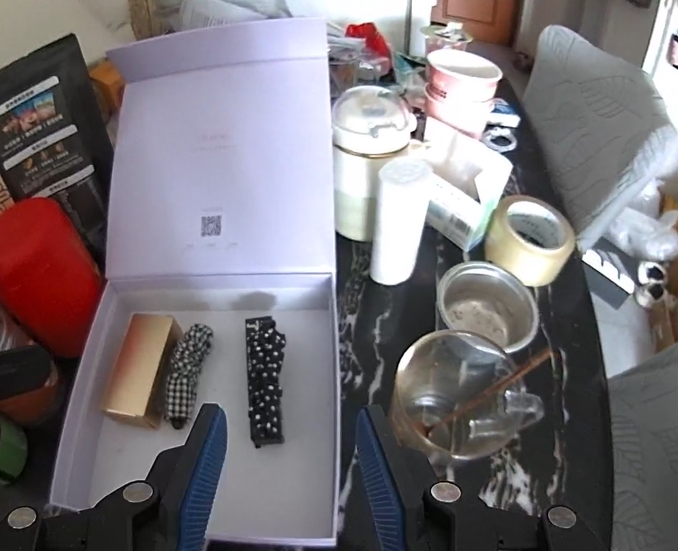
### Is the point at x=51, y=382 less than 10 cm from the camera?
no

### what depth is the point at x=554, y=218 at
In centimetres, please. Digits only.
43.0

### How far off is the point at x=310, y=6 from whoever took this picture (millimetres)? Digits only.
781

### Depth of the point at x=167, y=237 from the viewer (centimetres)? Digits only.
34.9

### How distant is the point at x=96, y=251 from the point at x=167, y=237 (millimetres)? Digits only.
117

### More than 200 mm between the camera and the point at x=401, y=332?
yes

